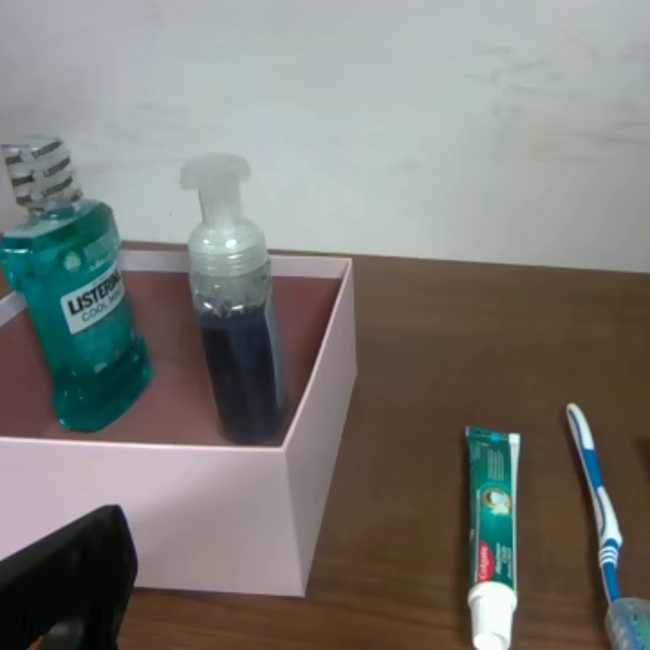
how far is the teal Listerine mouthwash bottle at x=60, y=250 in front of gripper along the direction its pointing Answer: About 0.233 metres along the axis.
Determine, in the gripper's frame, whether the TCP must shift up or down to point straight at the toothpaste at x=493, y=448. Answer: In the gripper's own frame, pointing straight at the toothpaste at x=493, y=448 requires the gripper to move down.
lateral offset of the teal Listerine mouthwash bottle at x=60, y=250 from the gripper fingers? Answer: 0.195 metres left to line up with the teal Listerine mouthwash bottle at x=60, y=250.
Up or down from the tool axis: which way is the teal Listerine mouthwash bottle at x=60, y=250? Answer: To aim directly at the teal Listerine mouthwash bottle at x=60, y=250, the end effector must shift, in its own frame, down.
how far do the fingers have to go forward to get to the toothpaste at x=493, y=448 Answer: Approximately 0.217 metres.
